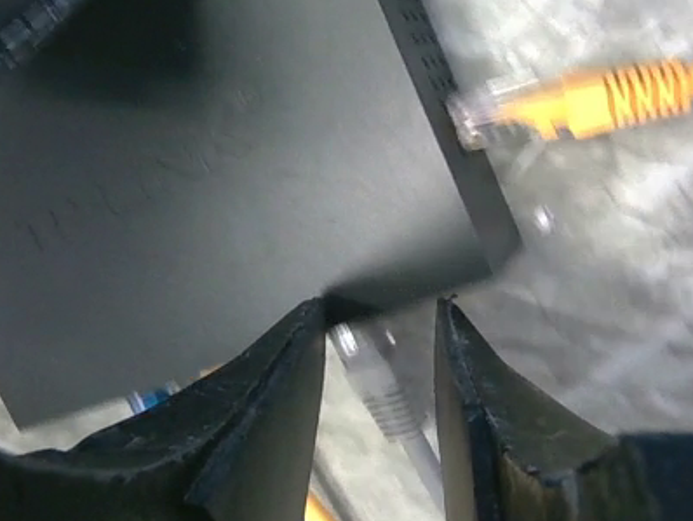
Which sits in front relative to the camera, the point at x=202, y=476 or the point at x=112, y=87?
point at x=202, y=476
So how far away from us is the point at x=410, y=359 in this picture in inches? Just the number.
6.9
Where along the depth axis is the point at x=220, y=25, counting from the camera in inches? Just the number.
5.6
